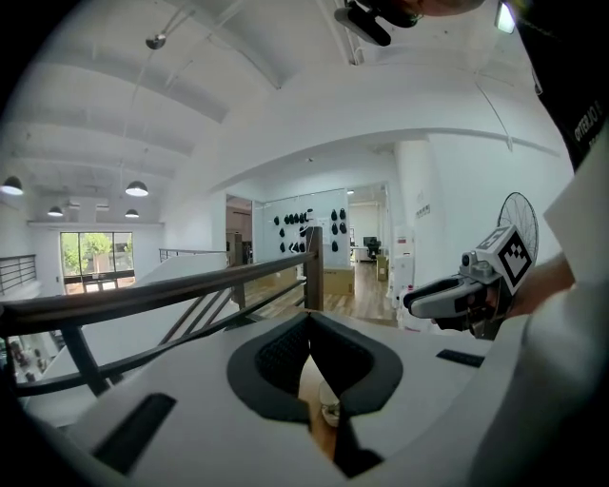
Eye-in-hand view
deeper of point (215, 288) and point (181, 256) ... point (181, 256)
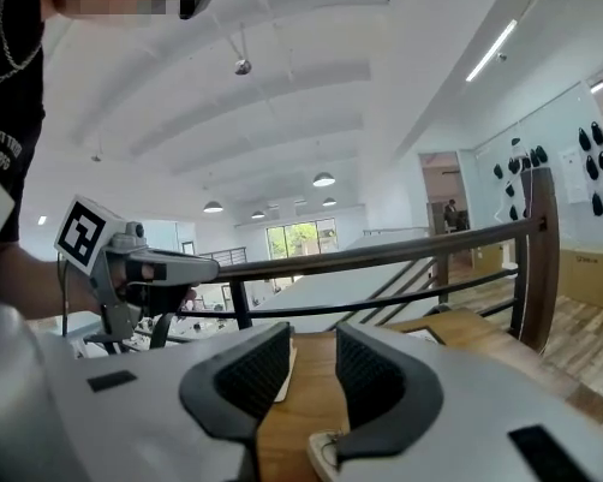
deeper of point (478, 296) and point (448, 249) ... point (478, 296)
